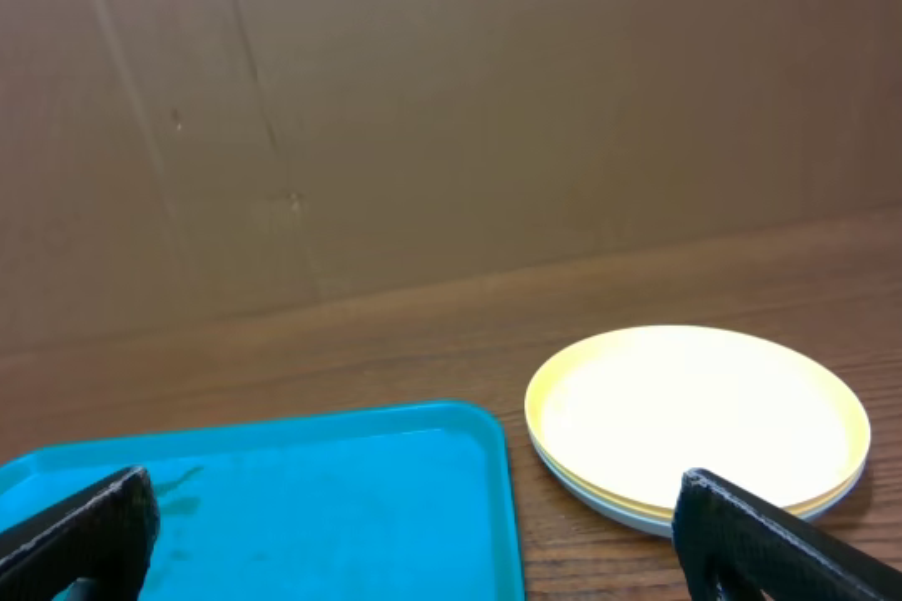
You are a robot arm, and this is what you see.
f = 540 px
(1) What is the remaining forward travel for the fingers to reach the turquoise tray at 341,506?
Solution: The turquoise tray at 341,506 is 185 millimetres ahead.
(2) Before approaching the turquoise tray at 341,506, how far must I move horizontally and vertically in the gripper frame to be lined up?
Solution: Move the gripper 46 millimetres left and 191 millimetres down.
